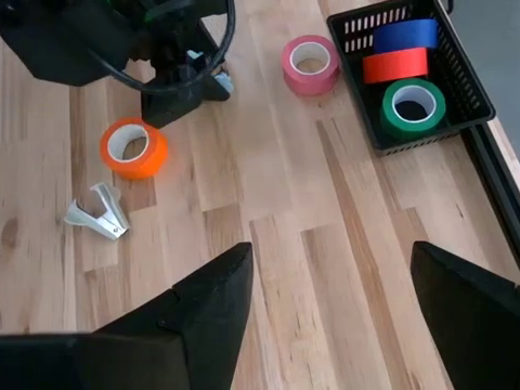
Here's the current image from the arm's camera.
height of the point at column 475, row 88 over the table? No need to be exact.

Relative to the table, the height of the point at column 475, row 88 is 0.05 m.

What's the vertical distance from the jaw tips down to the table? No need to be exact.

The fingertips are 0.22 m off the table.

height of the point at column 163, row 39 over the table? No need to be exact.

Measured up from the table, the point at column 163, row 39 is at 0.10 m.

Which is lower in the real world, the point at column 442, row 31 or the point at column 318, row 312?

Of the point at column 442, row 31 and the point at column 318, row 312, the point at column 318, row 312 is lower.

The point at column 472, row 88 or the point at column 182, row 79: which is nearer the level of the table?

Of the point at column 472, row 88 and the point at column 182, row 79, the point at column 472, row 88 is lower.

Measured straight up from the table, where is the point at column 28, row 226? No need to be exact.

The point at column 28, row 226 is 0.00 m above the table.

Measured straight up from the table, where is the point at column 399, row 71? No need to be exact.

Relative to the table, the height of the point at column 399, row 71 is 0.06 m.

